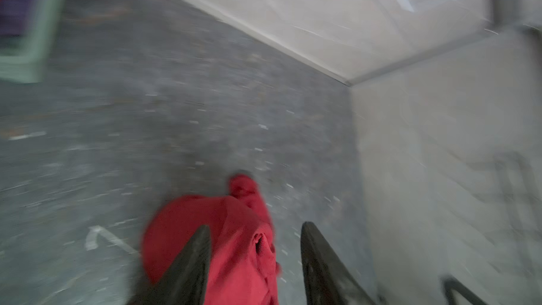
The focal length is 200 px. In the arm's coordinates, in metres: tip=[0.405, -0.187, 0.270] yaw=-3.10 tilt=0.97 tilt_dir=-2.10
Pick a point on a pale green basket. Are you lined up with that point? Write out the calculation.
Pale green basket: pixel (28, 47)
Spot straight below the gripper: (143, 209)
Error right in the picture ≈ -0.133 m
Error up in the picture ≈ 0.142 m
Picture right, in the arm's axes = (cos(yaw), sin(yaw)) = (cos(-3.10), sin(-3.10)) = (-0.999, -0.042)
Picture up, in the arm's axes = (-sin(yaw), cos(yaw)) = (0.042, -0.999)
Move = error right × picture right + error up × picture up = -0.133 × (-0.999, -0.042) + 0.142 × (0.042, -0.999) = (0.139, -0.136) m
New position = tip + move = (0.405, -0.187) + (0.139, -0.136) = (0.544, -0.323) m
Length of the move = √(0.139² + (-0.136)²) = 0.194 m
Lined up (within 0.02 m)? 0.194 ≥ 0.02, so no
